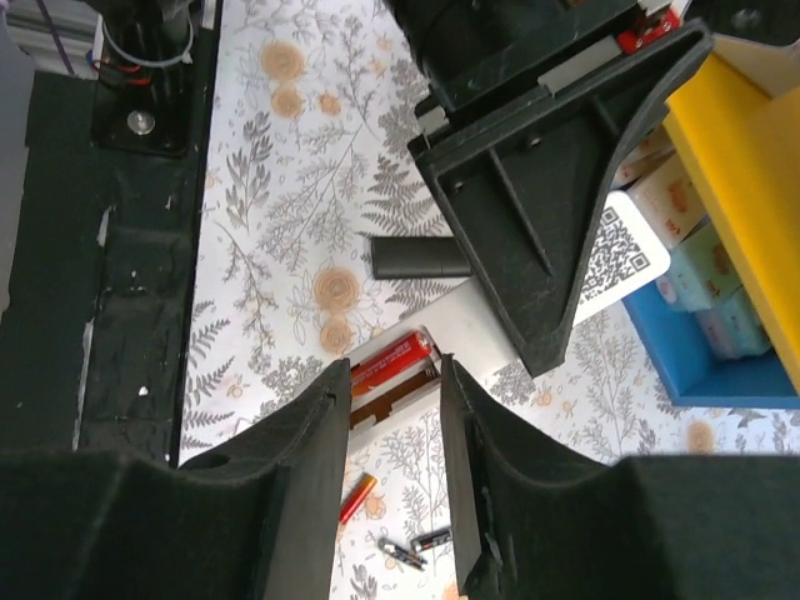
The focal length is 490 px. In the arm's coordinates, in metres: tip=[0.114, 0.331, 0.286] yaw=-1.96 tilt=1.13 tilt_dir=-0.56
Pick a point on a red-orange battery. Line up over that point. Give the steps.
Red-orange battery: at (413, 349)
Where the gripper would land: (363, 377)
Gap right in the picture ≈ 0.016 m
Gap up in the picture ≈ 0.010 m
Picture right, in the arm's axes = (cos(yaw), sin(yaw)) = (cos(-1.96), sin(-1.96)) = (-0.379, -0.925)
Picture up, in the arm's axes = (-sin(yaw), cos(yaw)) = (0.925, -0.379)
Move = gap right · picture right + gap up · picture up = 0.016 · (-0.379, -0.925) + 0.010 · (0.925, -0.379) = (0.003, -0.019) m
Goal = tip + move = (0.114, 0.331) + (0.003, -0.019) = (0.117, 0.312) m
Distance to move = √(0.003² + (-0.019)²) = 0.019 m
Lined up before moving (within 0.02 m)? 0.019 < 0.02, so yes
